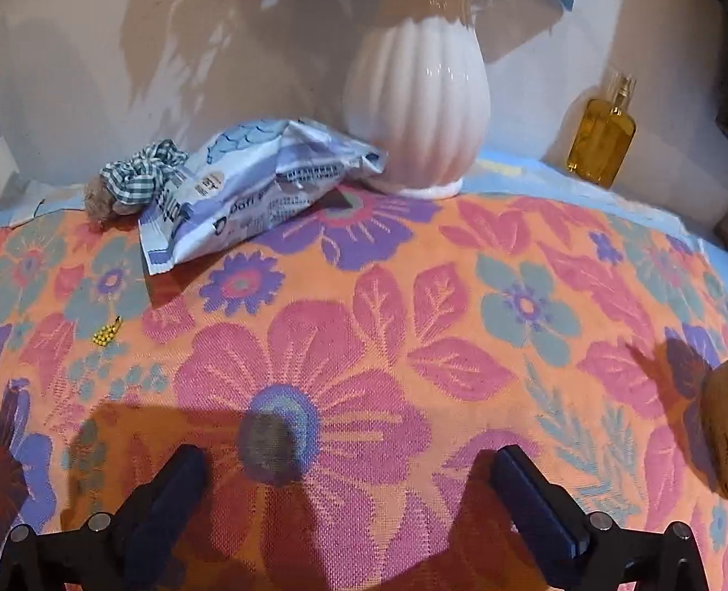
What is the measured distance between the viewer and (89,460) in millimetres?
89

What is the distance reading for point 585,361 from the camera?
0.438 feet

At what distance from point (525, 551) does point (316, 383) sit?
9.9 cm

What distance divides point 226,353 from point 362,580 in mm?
99

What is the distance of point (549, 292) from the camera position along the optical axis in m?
0.159

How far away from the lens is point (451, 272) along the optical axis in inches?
6.41

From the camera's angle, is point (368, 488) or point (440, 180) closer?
point (368, 488)

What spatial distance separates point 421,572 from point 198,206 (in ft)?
0.526

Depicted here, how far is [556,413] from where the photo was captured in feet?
0.379

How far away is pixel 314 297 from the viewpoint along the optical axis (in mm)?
147

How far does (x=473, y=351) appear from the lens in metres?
0.133

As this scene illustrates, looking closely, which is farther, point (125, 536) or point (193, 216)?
point (193, 216)

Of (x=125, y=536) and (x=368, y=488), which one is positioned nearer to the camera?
(x=125, y=536)

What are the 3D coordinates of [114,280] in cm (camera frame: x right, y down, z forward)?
(-13.8, -1.4, 15.2)

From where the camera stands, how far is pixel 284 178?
156 mm

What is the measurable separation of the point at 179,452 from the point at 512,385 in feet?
0.410

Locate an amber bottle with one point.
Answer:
(602, 132)

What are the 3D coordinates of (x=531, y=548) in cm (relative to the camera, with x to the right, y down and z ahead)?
(4.9, 6.8, 6.7)
